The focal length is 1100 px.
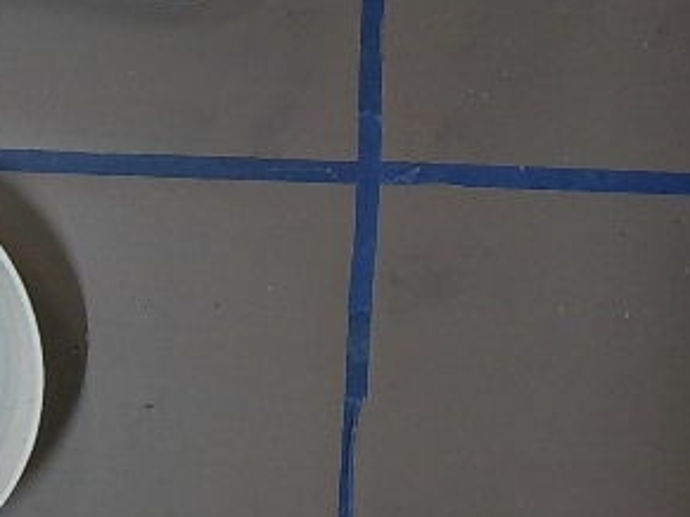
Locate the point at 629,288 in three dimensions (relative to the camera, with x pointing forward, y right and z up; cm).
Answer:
(49.8, 12.6, -1.3)

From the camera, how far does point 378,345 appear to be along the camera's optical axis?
19.61 inches

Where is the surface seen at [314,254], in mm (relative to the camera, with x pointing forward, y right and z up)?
(490, -14, 2)

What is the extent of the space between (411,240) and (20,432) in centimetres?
19.0

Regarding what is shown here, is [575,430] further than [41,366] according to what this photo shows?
Yes

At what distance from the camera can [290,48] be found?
1.553ft

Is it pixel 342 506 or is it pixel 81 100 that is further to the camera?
pixel 342 506

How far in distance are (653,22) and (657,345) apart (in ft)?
0.468

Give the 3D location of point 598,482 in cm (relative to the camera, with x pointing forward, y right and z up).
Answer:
(51.3, 11.4, -10.1)

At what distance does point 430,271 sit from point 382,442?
8.1 centimetres

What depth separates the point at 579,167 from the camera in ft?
1.599

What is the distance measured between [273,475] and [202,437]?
37 millimetres

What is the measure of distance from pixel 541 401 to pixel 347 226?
0.118m

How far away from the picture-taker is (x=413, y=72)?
47.7cm

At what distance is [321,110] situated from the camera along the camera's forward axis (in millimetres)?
479

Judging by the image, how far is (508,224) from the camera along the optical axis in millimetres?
491

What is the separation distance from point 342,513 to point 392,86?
0.639ft

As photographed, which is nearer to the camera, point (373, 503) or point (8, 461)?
point (8, 461)

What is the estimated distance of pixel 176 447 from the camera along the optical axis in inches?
19.82

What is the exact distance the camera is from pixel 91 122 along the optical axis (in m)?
0.476

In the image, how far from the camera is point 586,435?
50.9 centimetres
